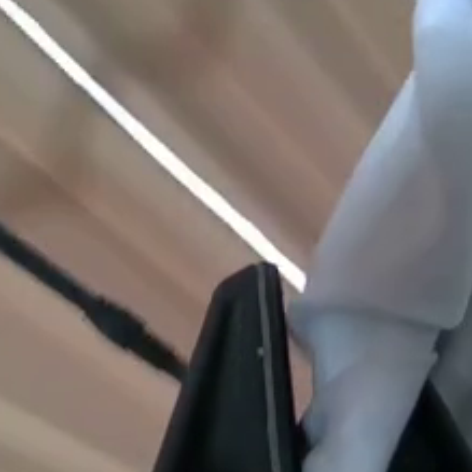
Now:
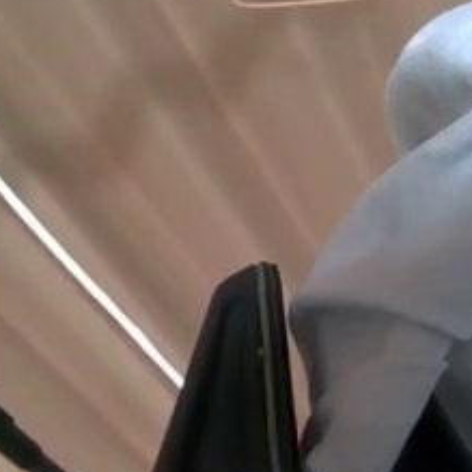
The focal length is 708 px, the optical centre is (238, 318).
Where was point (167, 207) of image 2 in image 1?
[268, 97]
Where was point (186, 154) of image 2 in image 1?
[283, 36]
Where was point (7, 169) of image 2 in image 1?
[104, 75]
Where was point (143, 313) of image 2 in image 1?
[253, 211]
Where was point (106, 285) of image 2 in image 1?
[214, 186]
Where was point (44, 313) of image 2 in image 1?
[155, 222]
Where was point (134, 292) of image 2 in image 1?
[243, 190]
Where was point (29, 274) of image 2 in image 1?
[136, 183]
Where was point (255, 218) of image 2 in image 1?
[361, 98]
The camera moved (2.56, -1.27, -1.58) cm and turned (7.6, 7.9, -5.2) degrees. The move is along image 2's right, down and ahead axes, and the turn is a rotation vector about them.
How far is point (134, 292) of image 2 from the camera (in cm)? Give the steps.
In image 1: (243, 190)
Lens distortion: small
Corrected for the turn = (243, 190) rotated by (-7.6, -7.9, 5.2) degrees = (153, 281)
Shift in x = 153 - 134 = 19 px
Pixels from centre = 153 - 238 = -85 px
Depth = (focal length * move right - pixels from centre * move ahead) / shift = (708 * 2.56 - (-85) * (-1.58)) / 19 = (1812.48 - 134.3) / 19 = 1678.18 / 19 = 88.3 cm
